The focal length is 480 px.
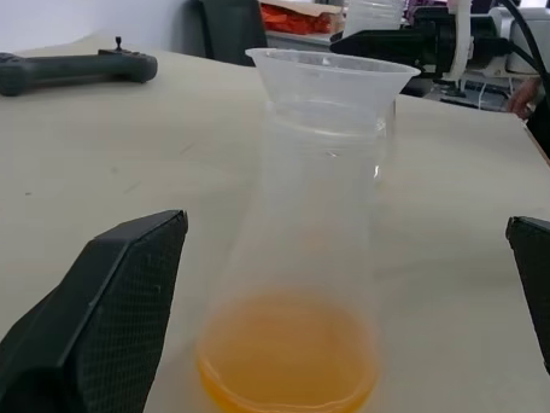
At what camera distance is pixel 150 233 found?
0.271 ft

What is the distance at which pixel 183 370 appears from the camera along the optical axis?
0.714ft

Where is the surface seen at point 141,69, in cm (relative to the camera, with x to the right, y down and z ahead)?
(-18.7, -19.4, 68.3)

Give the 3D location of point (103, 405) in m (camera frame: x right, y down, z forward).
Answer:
(-0.023, 0.026, 0.065)

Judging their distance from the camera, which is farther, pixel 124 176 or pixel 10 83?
pixel 10 83

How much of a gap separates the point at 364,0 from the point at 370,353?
0.924 ft

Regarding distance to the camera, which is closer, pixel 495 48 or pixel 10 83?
pixel 495 48

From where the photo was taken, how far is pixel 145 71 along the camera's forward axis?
0.686 m

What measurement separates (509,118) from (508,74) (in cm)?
47.3

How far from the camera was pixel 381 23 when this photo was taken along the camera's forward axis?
0.375 m

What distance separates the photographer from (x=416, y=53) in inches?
14.36

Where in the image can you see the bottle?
[312,259]

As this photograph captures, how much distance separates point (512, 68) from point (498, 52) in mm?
20

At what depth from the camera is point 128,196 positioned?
1.215ft

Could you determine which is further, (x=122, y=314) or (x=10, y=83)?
(x=10, y=83)

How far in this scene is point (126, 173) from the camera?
407 mm

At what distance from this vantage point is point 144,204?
35.9cm
